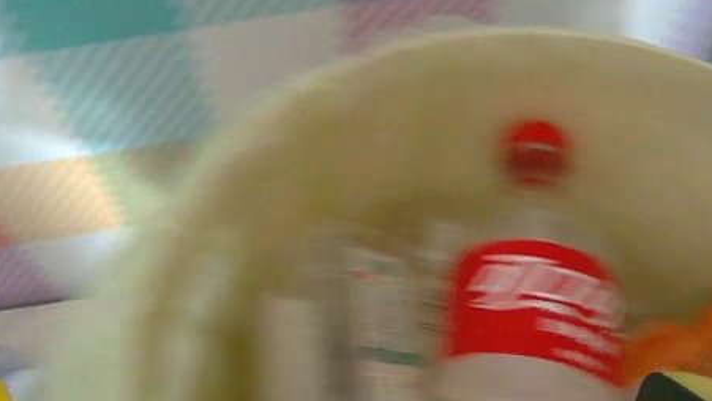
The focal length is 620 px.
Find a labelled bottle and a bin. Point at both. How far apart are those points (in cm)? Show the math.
Labelled bottle: pixel (528, 370), depth ~ 19.5 cm
Bin: pixel (703, 166), depth ~ 25.4 cm
Offset across the image ~ 11.3 cm
Depth offset = 25.4 - 19.5 = 5.9 cm
Distance = sqrt(offset across the image**2 + depth offset**2) = sqrt(11.3**2 + 5.9**2) = 12.7 cm
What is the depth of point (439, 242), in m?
0.310
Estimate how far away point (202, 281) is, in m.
0.231
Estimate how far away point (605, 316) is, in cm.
20.9
